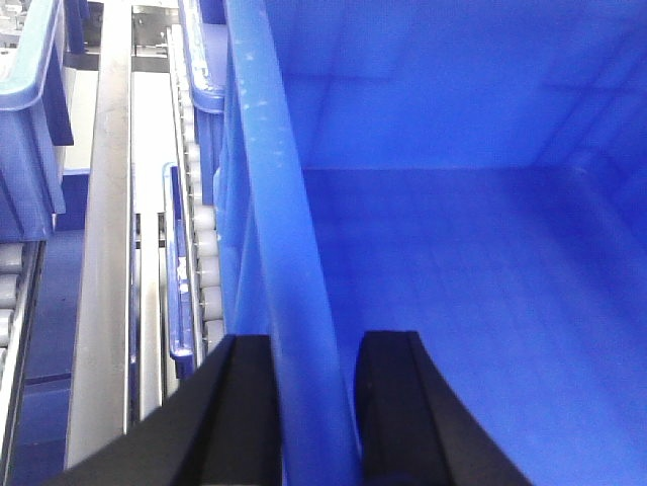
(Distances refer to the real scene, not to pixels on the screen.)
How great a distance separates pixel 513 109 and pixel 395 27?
121 mm

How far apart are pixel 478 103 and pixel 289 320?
0.821ft

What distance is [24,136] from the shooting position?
0.364 meters

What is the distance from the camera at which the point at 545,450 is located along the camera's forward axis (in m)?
0.270

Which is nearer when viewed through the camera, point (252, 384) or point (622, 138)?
point (252, 384)

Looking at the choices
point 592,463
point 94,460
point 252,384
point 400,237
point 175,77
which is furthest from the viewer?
point 175,77

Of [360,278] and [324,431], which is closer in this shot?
[324,431]

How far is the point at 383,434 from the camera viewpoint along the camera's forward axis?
0.261ft

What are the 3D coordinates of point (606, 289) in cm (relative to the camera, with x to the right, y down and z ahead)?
(21.0, 4.8, 35.8)

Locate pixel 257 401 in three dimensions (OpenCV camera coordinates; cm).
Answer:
(-1.0, 3.3, 9.2)

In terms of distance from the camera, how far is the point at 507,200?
380 millimetres

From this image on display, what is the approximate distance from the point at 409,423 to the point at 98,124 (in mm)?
529

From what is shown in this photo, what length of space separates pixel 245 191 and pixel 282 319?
107mm

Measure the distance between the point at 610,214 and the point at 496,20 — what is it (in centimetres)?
22.0

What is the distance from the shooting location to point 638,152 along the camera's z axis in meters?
0.367

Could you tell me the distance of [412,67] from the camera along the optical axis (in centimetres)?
28.4

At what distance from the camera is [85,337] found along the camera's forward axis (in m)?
0.368

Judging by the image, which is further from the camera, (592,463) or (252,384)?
(592,463)

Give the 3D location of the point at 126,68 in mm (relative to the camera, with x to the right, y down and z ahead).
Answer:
(-229, -190, 630)

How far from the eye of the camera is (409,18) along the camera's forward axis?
0.260 meters

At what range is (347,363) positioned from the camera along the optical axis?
0.300 m

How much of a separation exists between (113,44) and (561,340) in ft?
2.015

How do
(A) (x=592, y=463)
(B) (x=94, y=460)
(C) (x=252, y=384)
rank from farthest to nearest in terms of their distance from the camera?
1. (A) (x=592, y=463)
2. (C) (x=252, y=384)
3. (B) (x=94, y=460)
